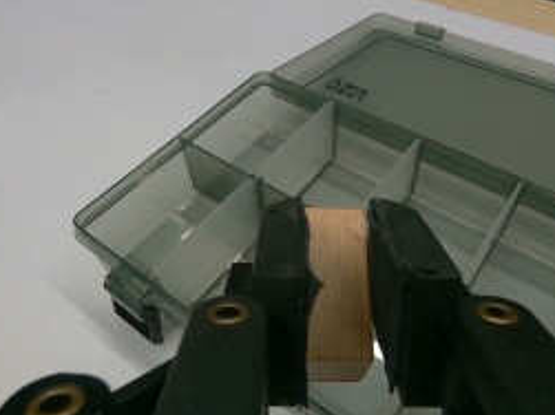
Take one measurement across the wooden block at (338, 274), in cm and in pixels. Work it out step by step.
Actual size ≈ 3.4 cm
Opposite edges: (338, 208), (340, 380)
Apparent size = √((340 - 338)² + (380 - 208)²) = 172 px
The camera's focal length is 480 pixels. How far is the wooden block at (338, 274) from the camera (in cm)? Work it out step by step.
Distance = focal length × actual size / apparent size = 480 × 3.4 / 172 = 9.5 cm
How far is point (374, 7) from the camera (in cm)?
38.5
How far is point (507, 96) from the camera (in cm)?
29.8
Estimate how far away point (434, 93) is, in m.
0.30
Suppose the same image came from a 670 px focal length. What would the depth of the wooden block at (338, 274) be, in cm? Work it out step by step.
Distance = focal length × actual size / apparent size = 670 × 3.4 / 172 = 13.2 cm
